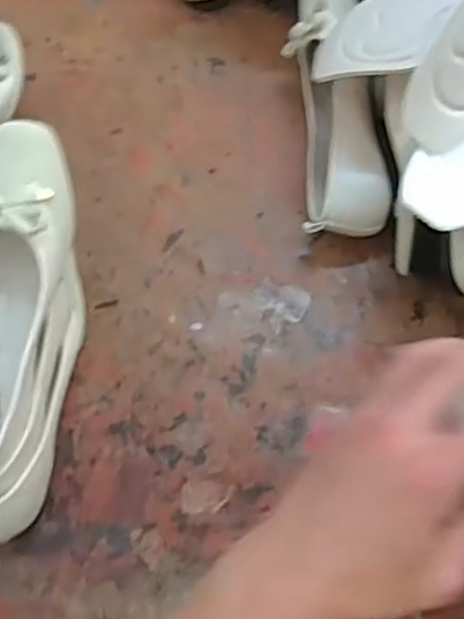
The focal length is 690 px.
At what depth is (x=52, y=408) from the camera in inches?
21.50

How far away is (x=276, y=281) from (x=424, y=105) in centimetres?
20.4

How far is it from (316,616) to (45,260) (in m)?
0.288

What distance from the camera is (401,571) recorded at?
0.313m

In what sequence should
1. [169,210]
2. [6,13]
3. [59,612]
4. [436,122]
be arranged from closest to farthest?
[436,122], [59,612], [169,210], [6,13]

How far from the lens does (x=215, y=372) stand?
58.4 cm

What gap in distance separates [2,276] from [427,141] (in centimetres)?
32.6

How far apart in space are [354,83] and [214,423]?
1.016 feet

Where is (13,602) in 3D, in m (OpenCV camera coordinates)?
(-0.161, 0.213, 0.543)

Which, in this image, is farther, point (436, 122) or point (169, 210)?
point (169, 210)

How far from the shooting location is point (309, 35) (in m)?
0.595

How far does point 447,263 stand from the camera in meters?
0.528

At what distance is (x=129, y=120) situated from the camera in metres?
0.673

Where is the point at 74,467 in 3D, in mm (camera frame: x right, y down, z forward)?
(-124, 122, 569)

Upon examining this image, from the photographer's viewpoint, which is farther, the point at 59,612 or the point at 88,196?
the point at 88,196

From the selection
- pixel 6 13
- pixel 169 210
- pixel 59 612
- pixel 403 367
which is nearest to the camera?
pixel 403 367

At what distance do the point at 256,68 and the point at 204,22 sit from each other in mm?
95

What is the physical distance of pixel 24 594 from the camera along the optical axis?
0.543m

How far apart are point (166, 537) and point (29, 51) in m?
0.499

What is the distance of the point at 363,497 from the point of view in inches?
12.55

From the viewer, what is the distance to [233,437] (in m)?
0.566

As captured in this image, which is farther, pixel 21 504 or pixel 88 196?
pixel 88 196

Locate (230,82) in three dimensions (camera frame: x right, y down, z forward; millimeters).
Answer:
(-2, -232, 680)
